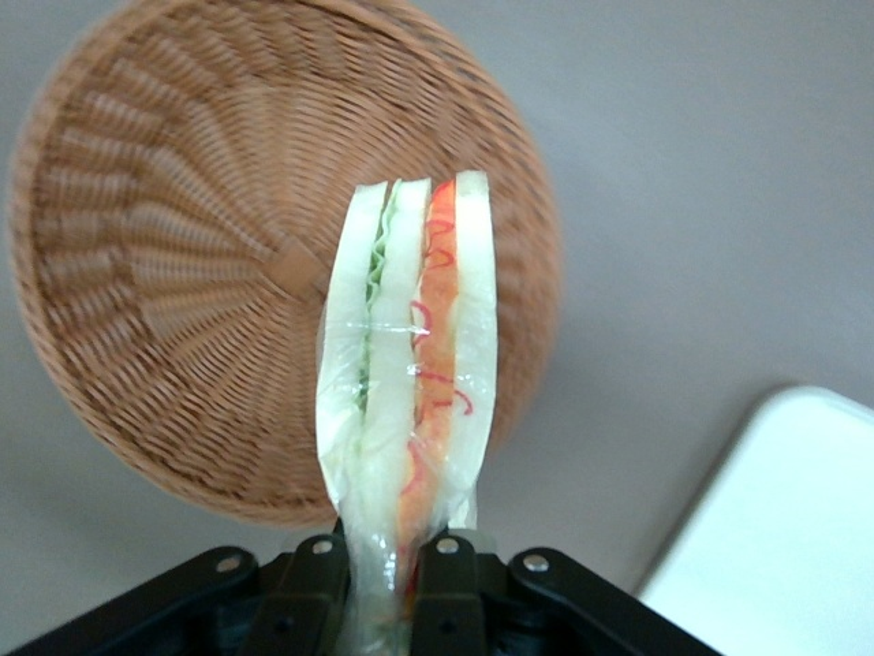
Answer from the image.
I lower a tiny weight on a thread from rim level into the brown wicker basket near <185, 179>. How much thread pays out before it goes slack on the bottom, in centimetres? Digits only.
4.8
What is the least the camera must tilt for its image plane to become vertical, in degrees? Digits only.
77
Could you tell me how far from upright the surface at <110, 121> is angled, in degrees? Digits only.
32
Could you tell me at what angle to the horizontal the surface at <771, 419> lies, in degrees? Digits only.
0
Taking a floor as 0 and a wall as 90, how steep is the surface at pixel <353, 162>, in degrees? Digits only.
1
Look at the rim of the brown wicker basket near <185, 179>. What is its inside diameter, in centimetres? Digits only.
27.8
